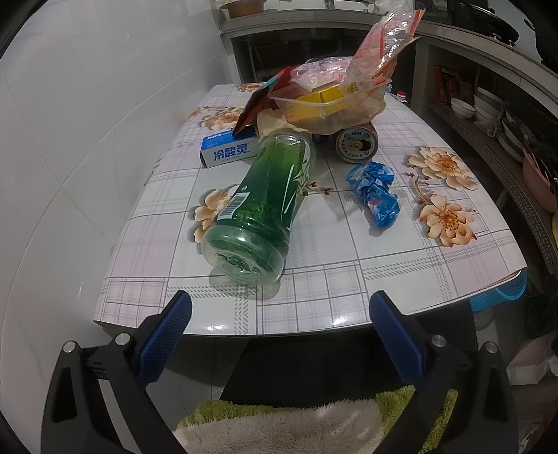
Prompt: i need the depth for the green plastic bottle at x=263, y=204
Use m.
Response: The depth is 0.175 m.

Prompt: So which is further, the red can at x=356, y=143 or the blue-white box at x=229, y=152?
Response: The blue-white box is farther.

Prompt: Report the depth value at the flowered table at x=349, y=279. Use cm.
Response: I'd estimate 18.9 cm.

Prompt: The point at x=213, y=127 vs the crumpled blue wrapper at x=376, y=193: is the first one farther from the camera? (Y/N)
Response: Y.

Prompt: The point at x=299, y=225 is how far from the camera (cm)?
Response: About 23.6 cm from the camera.

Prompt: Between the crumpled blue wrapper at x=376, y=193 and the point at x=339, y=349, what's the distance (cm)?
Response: Roughly 16.1 cm in a straight line.

